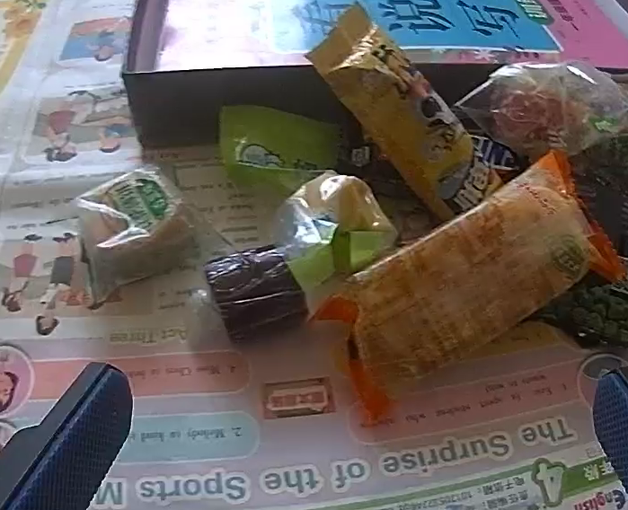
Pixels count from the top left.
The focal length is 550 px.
far object point <510, 148> vs point <286, 292>:
point <510, 148>
range to point <225, 38> (inches):
10.8
point <541, 488> distance from point <286, 292> (inches):
4.1
